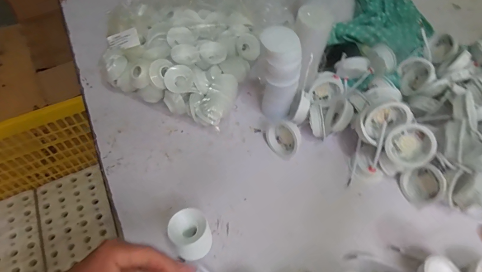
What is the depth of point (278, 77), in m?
0.533
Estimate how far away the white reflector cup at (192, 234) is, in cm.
47.0
